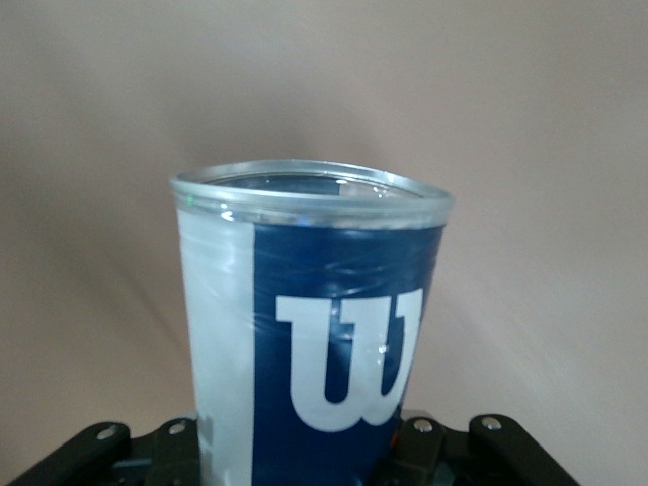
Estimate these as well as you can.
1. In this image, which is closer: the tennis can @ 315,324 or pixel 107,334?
The tennis can @ 315,324, it seems.
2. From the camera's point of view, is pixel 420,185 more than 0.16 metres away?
Yep.
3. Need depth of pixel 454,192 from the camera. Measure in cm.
The camera is 26 centimetres from pixel 454,192.
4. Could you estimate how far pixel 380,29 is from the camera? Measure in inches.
I'd estimate 10 inches.
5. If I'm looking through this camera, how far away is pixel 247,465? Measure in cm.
Pixel 247,465 sits about 9 centimetres away.
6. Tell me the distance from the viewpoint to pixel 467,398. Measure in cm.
The camera is 27 centimetres from pixel 467,398.
